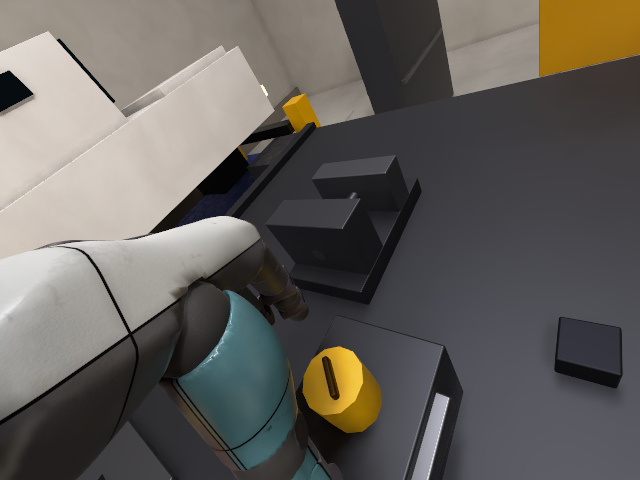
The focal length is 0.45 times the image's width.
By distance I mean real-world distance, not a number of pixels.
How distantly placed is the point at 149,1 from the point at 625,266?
13.379ft

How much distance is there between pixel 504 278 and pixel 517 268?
0.018 meters

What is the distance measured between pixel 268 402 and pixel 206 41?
167.25 inches

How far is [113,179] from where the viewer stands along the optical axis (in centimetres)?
148.7

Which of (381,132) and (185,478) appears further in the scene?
(381,132)

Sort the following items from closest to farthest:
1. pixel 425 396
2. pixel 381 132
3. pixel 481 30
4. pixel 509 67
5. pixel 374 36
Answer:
pixel 425 396 < pixel 381 132 < pixel 374 36 < pixel 509 67 < pixel 481 30

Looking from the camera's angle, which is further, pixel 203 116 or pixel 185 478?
pixel 203 116

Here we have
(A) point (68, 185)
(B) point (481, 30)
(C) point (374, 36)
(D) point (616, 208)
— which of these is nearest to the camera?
(D) point (616, 208)

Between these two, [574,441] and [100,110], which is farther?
[100,110]

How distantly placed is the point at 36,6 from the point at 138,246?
363.8 cm

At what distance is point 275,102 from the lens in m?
4.248

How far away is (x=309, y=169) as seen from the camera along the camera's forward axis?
0.732 meters

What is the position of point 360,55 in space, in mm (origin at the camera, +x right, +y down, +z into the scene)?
(235, -1071, 1736)

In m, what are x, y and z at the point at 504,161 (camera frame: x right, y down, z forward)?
(0.277, -0.118, 0.449)

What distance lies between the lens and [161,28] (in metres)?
3.047

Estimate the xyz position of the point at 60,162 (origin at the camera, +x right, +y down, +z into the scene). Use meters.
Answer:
(-1.177, -0.352, 1.357)

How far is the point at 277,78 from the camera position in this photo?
4.246 meters

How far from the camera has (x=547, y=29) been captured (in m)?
0.655

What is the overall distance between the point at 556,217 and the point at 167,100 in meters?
1.877

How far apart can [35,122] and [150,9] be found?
248.2cm

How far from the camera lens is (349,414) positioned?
0.604 feet

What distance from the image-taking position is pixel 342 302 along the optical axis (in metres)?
0.402

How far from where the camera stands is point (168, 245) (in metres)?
0.093
